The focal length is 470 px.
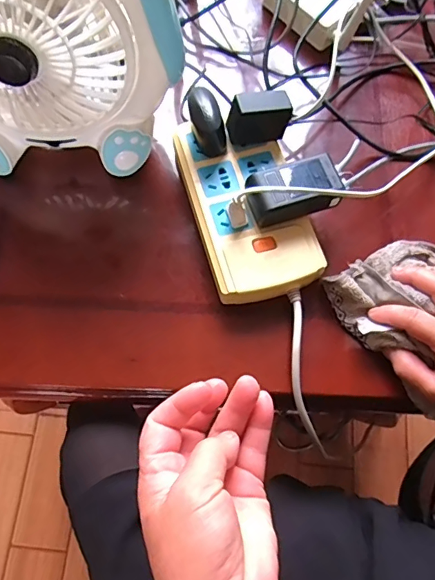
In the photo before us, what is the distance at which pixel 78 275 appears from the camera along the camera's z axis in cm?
46.5

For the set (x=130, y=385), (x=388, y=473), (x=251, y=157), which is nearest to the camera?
(x=130, y=385)

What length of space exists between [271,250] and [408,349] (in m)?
0.149

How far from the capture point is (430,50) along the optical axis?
534mm

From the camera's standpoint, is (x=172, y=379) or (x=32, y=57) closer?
(x=32, y=57)

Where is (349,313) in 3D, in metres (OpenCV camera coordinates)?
(0.124, 0.022, 0.438)

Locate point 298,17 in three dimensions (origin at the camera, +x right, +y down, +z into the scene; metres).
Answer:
(0.095, -0.320, 0.546)

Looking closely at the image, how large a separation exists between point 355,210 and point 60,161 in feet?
1.052

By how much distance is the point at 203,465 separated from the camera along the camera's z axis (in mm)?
240

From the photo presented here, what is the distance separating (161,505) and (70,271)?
0.951 feet

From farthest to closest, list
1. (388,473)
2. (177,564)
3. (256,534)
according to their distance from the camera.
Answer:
(388,473), (256,534), (177,564)

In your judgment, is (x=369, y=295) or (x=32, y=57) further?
(x=369, y=295)

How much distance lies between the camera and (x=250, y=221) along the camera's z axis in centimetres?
44.3

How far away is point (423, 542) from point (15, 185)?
0.528 metres

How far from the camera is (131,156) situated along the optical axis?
46.9cm

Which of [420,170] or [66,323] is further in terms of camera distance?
[420,170]

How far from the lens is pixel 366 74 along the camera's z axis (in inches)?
21.89

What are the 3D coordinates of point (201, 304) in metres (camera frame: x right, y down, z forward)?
(-0.016, 0.014, 0.454)

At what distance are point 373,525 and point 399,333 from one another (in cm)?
17.6

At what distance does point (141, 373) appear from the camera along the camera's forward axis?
431mm

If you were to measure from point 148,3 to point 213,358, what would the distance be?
0.977 ft

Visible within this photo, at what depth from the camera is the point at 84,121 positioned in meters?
0.440

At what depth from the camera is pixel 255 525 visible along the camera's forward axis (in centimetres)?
25.0
